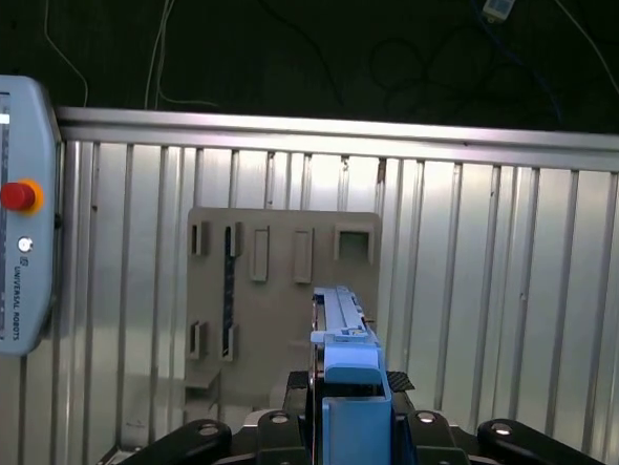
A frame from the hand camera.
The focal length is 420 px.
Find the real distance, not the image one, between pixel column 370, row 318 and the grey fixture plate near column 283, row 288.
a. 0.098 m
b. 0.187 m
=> a.
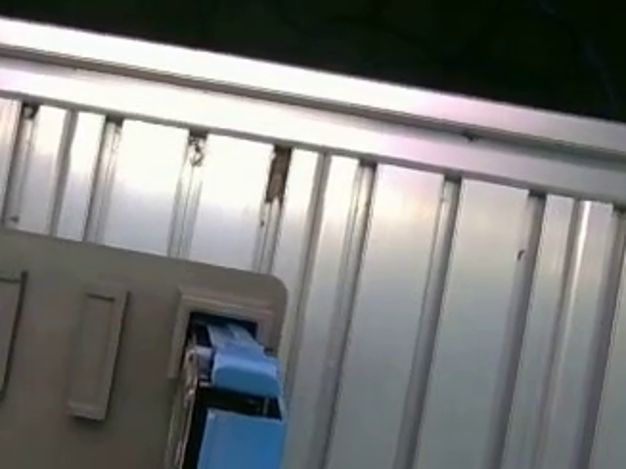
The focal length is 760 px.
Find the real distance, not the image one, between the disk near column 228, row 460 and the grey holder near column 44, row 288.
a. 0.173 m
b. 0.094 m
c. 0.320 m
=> a.
